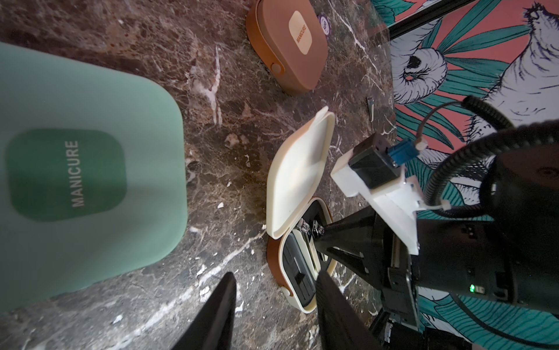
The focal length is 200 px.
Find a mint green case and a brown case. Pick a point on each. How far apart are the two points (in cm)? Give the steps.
Mint green case: pixel (94, 179), depth ~ 10.1 cm
Brown case: pixel (284, 29), depth ~ 21.5 cm
Gap in the image plane ~ 18.1 cm
Depth gap = 21.5 - 10.1 = 11.4 cm
Distance = sqrt(gap in the image plane**2 + depth gap**2) = sqrt(18.1**2 + 11.4**2) = 21.4 cm
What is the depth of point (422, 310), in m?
0.653
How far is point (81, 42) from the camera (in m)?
0.120
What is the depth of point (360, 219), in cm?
21.5
